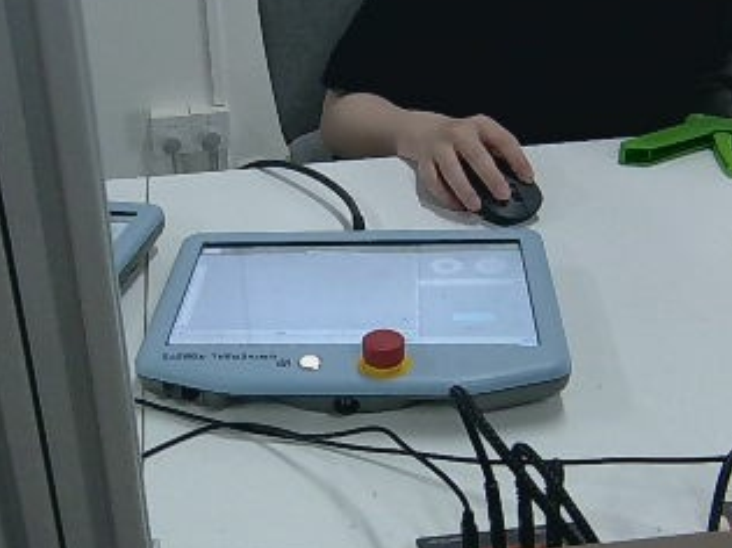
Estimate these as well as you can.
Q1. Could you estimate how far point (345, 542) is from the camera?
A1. 0.63m

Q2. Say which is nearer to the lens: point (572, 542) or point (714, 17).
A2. point (572, 542)

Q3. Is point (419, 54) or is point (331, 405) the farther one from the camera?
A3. point (419, 54)

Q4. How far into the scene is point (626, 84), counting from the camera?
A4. 1.27m

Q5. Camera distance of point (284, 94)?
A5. 1.50m

